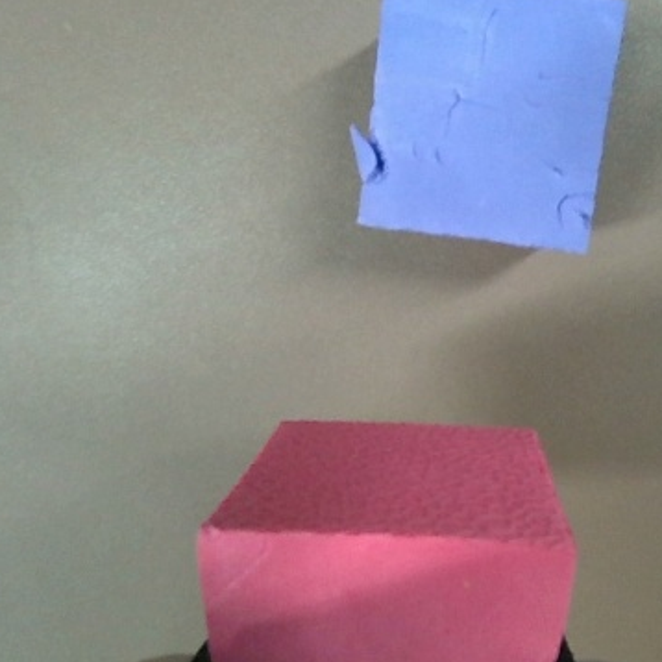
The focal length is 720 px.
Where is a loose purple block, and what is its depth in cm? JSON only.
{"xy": [490, 106], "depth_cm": 17.7}
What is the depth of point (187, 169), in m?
0.239
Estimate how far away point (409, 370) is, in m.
0.256
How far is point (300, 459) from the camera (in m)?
0.146
